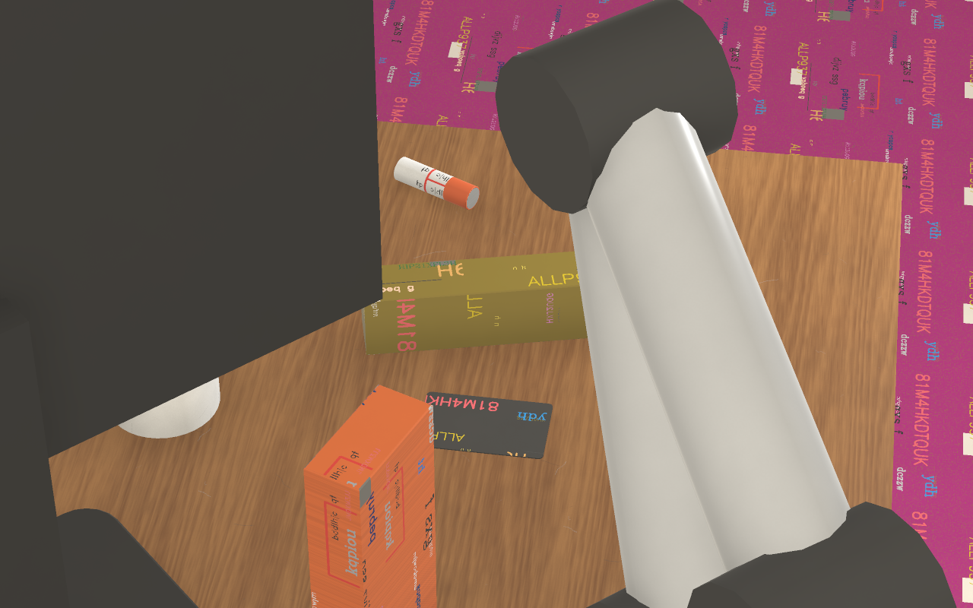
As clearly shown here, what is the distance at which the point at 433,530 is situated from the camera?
1643mm

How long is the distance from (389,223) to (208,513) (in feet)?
1.047

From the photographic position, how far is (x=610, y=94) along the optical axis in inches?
51.59

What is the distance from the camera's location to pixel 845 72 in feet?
11.603

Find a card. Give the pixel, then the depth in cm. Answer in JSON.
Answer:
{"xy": [489, 425], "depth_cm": 182.3}

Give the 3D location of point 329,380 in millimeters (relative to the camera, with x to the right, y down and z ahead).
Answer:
(-107, 52, 1859)

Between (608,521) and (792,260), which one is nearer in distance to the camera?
(608,521)

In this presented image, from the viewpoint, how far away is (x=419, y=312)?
1858mm

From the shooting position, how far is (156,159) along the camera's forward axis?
59.41 inches

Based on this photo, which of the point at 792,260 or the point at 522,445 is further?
the point at 792,260

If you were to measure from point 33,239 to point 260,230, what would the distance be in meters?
0.157

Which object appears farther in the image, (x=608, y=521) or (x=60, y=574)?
(x=608, y=521)

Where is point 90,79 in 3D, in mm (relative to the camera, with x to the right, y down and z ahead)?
(-210, -119, 1448)

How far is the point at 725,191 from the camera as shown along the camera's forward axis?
79.46 inches

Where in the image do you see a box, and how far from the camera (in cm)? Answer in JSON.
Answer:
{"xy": [476, 303], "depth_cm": 185.9}

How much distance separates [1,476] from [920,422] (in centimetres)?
168.0

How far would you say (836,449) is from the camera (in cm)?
180.6

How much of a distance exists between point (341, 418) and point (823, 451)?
2.083ft

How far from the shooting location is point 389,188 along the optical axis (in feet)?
6.631
